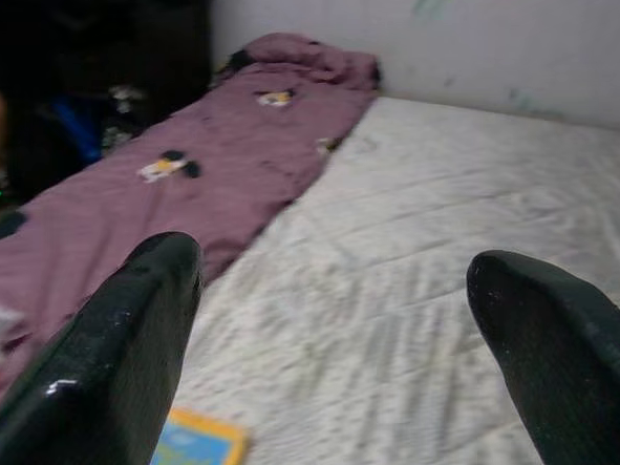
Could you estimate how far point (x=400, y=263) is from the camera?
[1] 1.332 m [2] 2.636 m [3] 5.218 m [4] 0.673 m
4
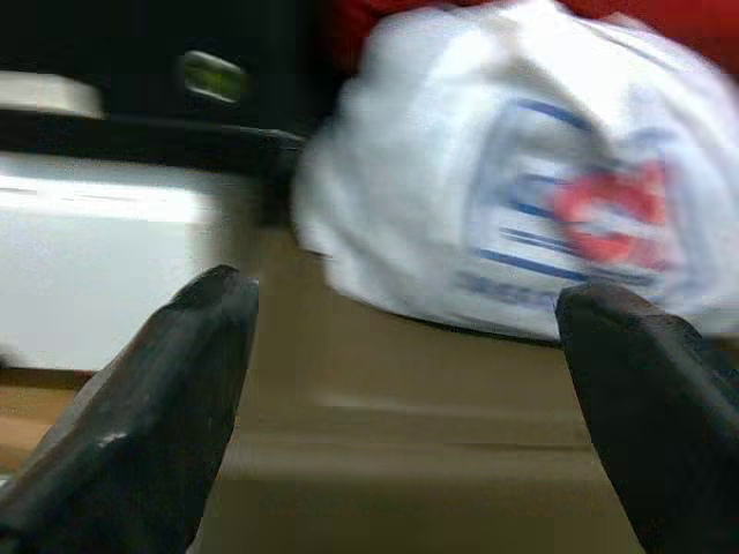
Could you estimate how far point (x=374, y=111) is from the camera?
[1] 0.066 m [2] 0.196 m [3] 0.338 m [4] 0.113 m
3
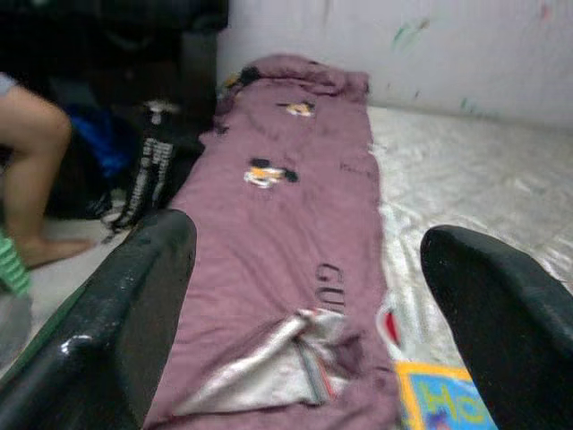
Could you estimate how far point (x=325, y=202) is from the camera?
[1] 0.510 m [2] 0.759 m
2
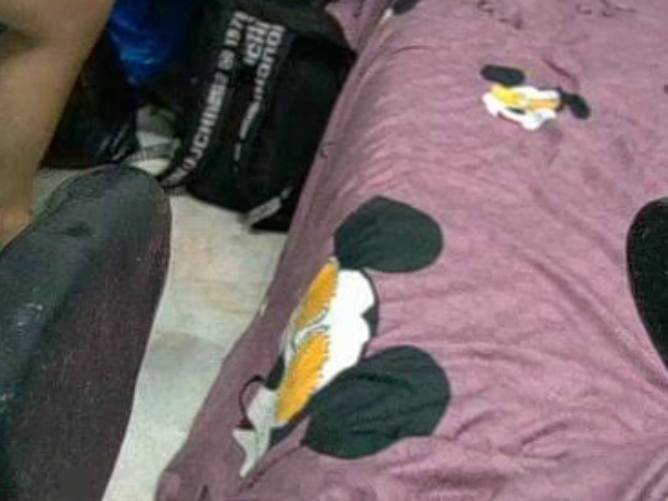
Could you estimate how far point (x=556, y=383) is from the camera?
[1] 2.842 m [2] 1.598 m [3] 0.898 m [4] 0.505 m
4
